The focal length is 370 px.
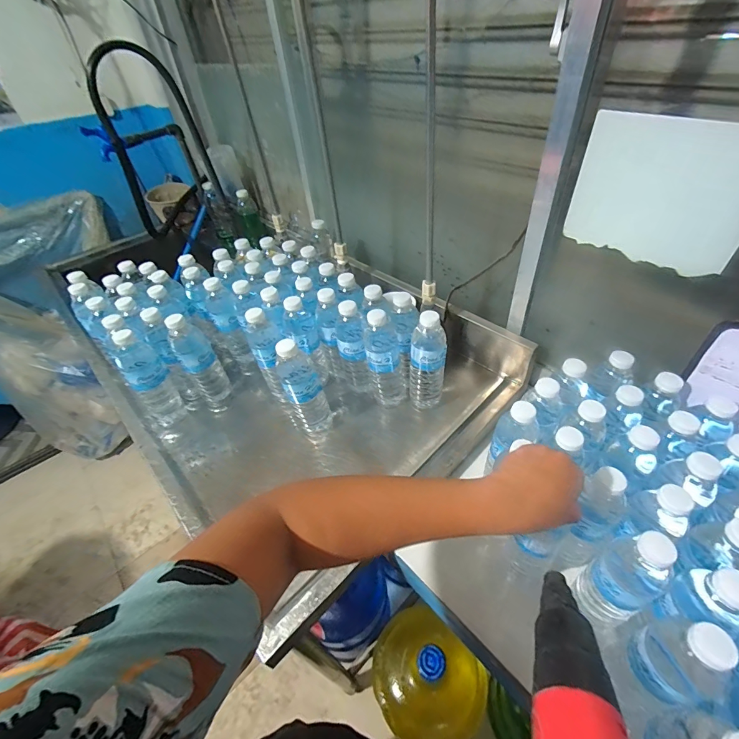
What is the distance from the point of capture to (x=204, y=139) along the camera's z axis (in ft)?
4.502

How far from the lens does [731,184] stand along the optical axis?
387mm

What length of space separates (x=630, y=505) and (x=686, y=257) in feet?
1.063

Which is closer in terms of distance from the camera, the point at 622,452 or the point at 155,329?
the point at 622,452

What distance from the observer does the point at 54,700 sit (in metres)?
0.164

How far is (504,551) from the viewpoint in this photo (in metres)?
0.546

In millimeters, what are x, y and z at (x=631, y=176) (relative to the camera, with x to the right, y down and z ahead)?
(342, -253, 457)

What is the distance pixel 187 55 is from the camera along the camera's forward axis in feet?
4.229

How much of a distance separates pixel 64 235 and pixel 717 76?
1.898 meters

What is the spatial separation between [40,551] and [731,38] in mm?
2248

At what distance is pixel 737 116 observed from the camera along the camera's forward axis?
20.29 inches

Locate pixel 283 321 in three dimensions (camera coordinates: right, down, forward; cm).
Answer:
(-16.0, -9.3, 69.9)

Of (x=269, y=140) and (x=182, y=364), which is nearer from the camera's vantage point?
(x=182, y=364)

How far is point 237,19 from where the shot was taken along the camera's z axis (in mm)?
1345

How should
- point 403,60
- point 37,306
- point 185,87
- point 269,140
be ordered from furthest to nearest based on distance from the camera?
point 37,306
point 185,87
point 269,140
point 403,60

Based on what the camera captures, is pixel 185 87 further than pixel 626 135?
Yes

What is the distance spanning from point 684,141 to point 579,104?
130 millimetres

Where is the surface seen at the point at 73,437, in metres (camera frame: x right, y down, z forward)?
(-1.222, 0.277, 1.589)

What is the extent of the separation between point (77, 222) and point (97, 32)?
0.648 m

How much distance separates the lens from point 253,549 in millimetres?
294

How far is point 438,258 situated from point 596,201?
0.361 meters

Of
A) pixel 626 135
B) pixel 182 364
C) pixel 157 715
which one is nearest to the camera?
pixel 157 715

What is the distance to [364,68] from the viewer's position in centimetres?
89.7
